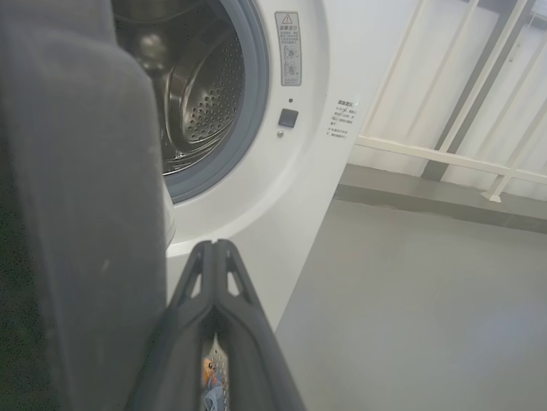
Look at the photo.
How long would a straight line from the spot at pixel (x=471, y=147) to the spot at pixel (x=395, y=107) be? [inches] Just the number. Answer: 14
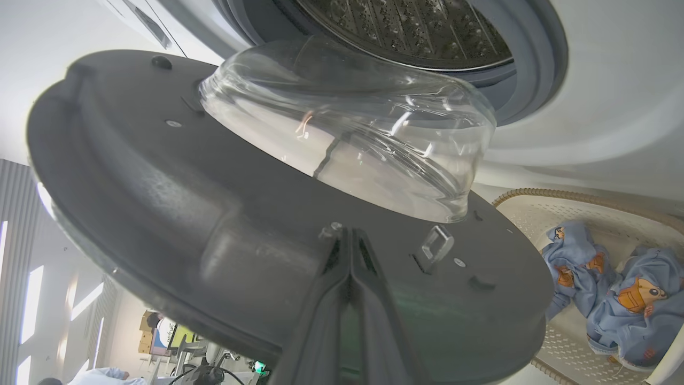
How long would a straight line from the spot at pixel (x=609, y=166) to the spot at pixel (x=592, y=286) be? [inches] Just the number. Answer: 7
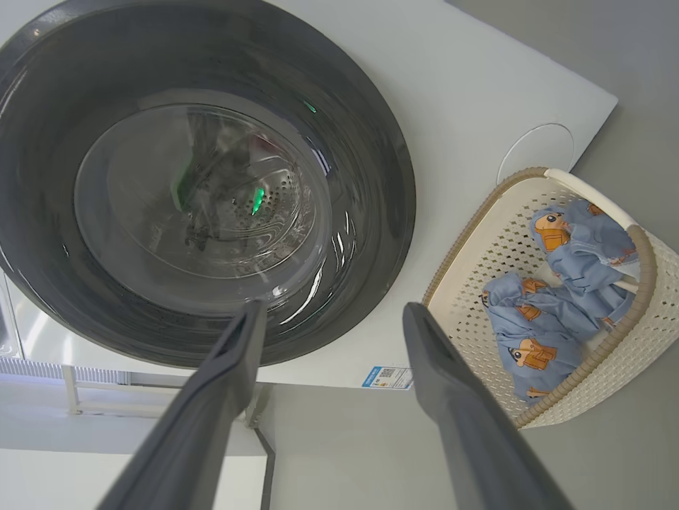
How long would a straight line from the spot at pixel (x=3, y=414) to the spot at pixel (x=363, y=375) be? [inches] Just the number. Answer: 48
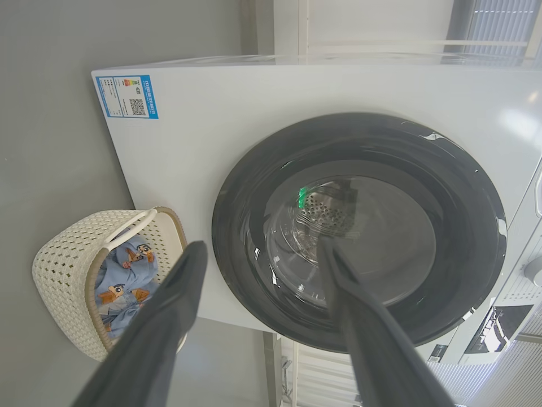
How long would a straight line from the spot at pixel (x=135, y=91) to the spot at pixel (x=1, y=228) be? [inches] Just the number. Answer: 10
